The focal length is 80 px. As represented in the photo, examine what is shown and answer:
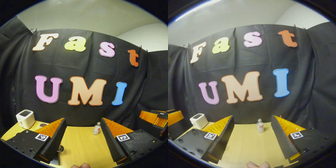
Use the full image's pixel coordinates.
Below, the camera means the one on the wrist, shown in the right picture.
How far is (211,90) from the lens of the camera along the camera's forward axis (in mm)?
751

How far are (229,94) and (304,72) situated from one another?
855 mm

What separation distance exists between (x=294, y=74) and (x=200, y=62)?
1085 mm

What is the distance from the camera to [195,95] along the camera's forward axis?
712 mm

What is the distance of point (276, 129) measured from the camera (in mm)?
99

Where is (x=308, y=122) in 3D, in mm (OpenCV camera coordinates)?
(744, 568, 660)

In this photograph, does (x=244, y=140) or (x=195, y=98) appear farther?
(x=195, y=98)

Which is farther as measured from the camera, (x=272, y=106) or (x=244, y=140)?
(x=272, y=106)

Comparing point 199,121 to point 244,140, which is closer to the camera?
point 244,140

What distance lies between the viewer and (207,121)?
2.288ft

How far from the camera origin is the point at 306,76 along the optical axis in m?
0.68

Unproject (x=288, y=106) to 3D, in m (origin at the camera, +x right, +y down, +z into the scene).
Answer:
(0.404, 0.287, 0.724)

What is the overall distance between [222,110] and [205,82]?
16.52 inches

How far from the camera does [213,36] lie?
69.2 cm

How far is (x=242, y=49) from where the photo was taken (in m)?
0.70

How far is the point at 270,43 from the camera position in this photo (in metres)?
0.68

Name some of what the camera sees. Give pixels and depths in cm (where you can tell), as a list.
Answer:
- white toaster (199, 120): 58.0 cm
- small bottle (260, 126): 54.4 cm
- wooden table (248, 144)

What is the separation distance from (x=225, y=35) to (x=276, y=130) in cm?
103.8
